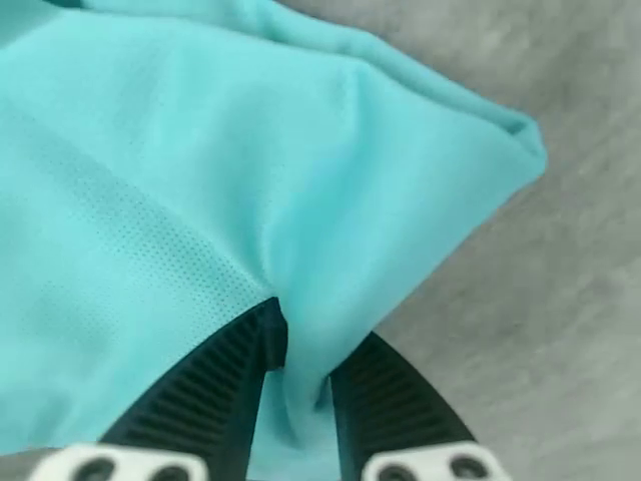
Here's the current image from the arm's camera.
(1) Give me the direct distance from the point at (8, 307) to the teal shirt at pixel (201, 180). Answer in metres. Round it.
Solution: Just about 0.07 metres.
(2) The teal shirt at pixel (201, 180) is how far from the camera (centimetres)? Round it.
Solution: I'd say 12 centimetres.
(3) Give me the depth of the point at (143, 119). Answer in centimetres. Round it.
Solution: Estimated at 12 centimetres.
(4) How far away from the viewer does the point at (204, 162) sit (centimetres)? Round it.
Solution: 12 centimetres.
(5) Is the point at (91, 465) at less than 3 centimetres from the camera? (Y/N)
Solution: N
